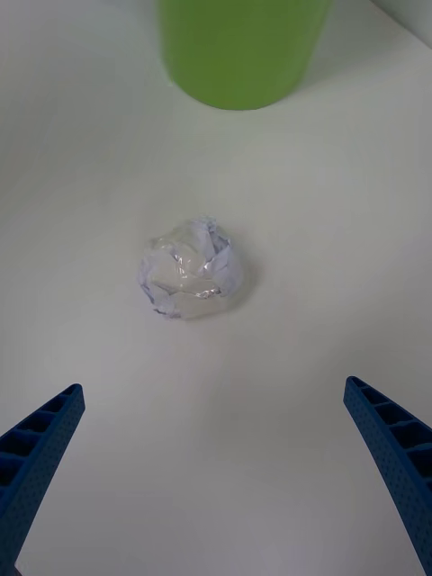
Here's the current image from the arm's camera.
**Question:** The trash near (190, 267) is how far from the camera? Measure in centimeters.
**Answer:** approximately 24.1 cm

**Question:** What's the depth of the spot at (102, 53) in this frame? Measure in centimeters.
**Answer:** approximately 35.1 cm

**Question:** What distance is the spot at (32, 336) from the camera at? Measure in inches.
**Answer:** approximately 11.6 in

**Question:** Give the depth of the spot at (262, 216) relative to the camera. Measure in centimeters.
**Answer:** approximately 32.3 cm

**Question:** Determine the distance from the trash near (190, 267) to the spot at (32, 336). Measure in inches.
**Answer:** approximately 6.1 in

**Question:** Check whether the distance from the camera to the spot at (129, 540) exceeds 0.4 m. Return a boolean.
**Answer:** false

